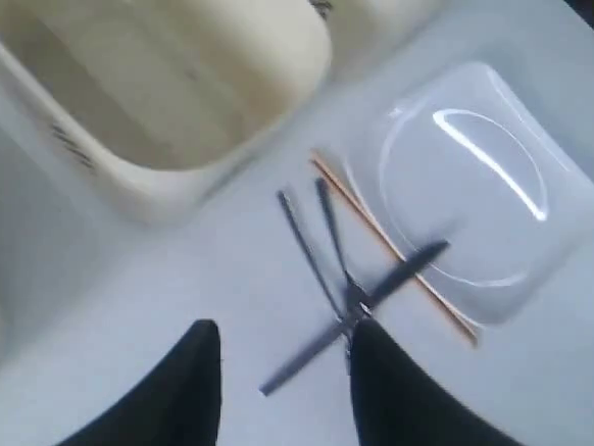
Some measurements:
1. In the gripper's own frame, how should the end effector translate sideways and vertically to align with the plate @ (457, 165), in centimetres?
18.0 centimeters to the right, then 5.5 centimeters down
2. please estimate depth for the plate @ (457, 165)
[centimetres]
51.8 centimeters
